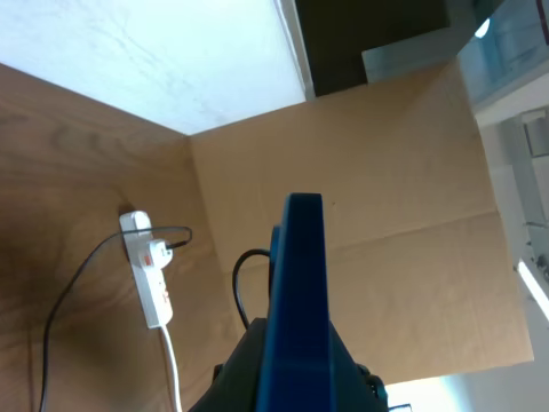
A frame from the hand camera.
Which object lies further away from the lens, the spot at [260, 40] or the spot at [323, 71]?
spot at [323, 71]
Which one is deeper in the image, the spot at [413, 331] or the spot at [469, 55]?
spot at [469, 55]
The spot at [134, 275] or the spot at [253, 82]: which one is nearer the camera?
spot at [134, 275]
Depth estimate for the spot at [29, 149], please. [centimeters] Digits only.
50.3
